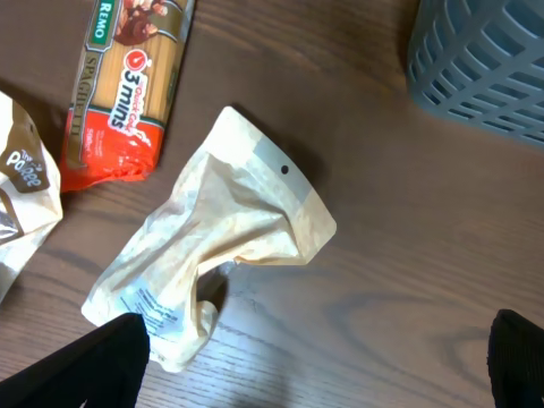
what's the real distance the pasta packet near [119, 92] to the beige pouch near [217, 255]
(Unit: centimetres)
They're about 16.1 cm apart.
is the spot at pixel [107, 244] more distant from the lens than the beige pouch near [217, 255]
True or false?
True
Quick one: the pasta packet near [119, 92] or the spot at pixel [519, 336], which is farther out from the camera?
It would be the pasta packet near [119, 92].
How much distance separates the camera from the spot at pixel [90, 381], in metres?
Its depth is about 0.075 m.
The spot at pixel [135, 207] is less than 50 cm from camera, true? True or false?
True
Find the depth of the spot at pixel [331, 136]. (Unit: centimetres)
About 34.7 cm.
